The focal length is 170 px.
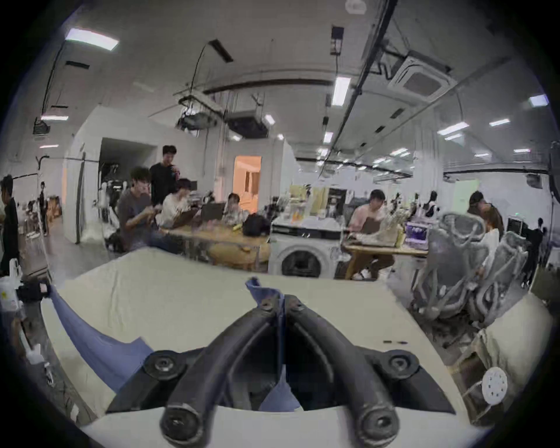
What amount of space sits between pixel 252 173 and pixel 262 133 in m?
1.56

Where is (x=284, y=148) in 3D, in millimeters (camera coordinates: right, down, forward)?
(166, -2886, 5948)

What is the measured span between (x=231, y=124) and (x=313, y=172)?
444.0cm

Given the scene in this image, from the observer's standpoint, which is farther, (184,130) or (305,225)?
(184,130)

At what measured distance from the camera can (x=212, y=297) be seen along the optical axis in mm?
757

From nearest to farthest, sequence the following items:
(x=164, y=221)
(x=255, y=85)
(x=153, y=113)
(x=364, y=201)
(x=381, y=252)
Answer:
(x=381, y=252) < (x=164, y=221) < (x=364, y=201) < (x=255, y=85) < (x=153, y=113)

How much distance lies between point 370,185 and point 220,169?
6.88 m

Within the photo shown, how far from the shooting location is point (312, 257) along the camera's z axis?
4.444 ft

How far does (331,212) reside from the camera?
166.7 centimetres

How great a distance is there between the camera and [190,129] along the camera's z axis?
499.0 cm

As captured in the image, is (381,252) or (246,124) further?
(246,124)

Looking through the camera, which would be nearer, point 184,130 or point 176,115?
point 176,115

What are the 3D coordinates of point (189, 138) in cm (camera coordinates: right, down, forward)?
(-324.7, -308.8, 486.8)

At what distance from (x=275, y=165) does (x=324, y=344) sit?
633.5 centimetres

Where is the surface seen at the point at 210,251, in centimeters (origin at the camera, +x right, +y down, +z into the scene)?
(-74.0, 29.3, 166.1)

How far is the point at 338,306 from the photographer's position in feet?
2.50

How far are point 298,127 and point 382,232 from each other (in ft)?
25.46

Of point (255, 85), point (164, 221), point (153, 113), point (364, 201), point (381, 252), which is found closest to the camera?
point (381, 252)

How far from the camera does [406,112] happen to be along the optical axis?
14.997 feet

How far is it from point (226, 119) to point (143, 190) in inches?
167.02

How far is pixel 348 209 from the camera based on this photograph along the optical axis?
2236 mm

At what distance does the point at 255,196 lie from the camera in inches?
247.04

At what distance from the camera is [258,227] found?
1.32m
